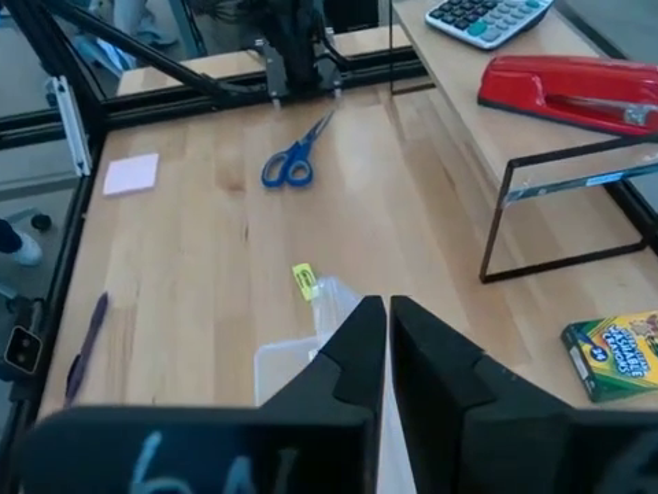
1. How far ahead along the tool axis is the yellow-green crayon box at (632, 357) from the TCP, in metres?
About 0.26 metres, forward only.
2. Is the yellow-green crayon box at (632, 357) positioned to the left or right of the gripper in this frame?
Confirmed: right.
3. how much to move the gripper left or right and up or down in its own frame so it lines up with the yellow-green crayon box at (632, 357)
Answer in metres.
Move the gripper 0.27 metres right and 0.19 metres down.
